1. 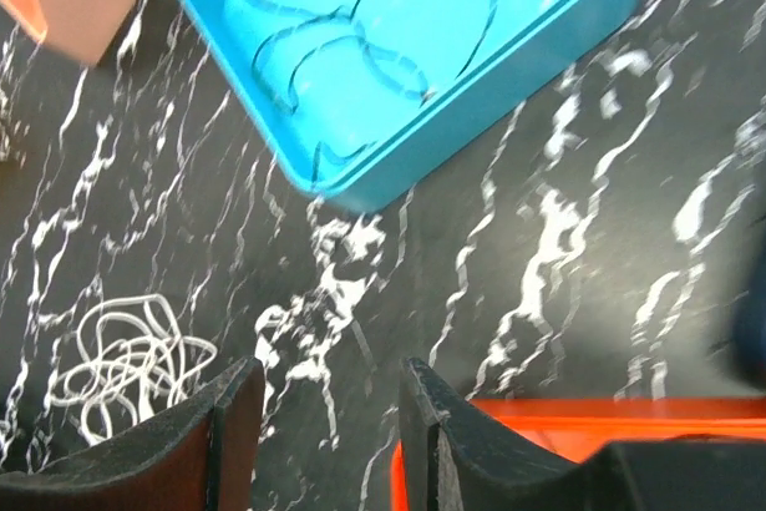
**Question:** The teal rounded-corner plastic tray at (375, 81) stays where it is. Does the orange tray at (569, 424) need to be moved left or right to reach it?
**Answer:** left

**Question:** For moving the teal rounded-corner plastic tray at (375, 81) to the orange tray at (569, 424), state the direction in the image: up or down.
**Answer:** down

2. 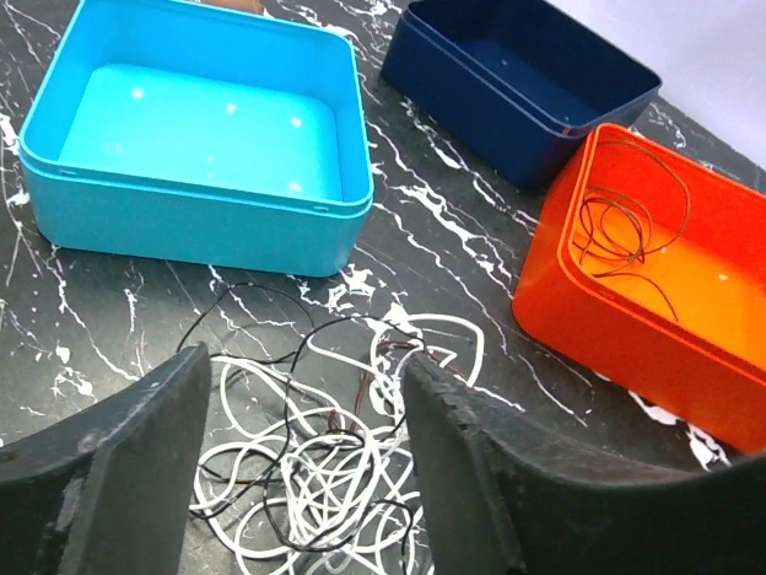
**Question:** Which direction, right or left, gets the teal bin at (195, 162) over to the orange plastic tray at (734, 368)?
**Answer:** right

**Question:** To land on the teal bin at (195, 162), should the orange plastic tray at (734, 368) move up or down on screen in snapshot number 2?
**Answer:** up

